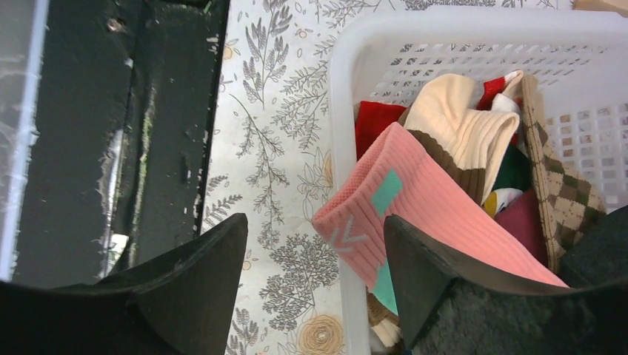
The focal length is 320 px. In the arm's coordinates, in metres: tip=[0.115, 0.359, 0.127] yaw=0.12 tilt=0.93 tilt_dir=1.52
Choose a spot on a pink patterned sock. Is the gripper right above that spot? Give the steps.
Pink patterned sock: pixel (398, 184)
Spot straight below the gripper: (313, 219)
Gap right in the picture ≈ 0.045 m
Gap up in the picture ≈ 0.017 m
Picture right, in the arm's axes = (cos(yaw), sin(yaw)) = (cos(0.12), sin(0.12)) = (0.993, 0.120)
Picture up, in the arm's axes = (-sin(yaw), cos(yaw)) = (-0.120, 0.993)
Move = gap right × picture right + gap up × picture up = 0.045 × (0.993, 0.120) + 0.017 × (-0.120, 0.993) = (0.043, 0.022) m
Target = tip + move = (0.115, 0.359) + (0.043, 0.022) = (0.158, 0.381) m
Length of the move = √(0.043² + 0.022²) = 0.048 m
Lined up (within 0.02 m)? 0.048 ≥ 0.02, so no
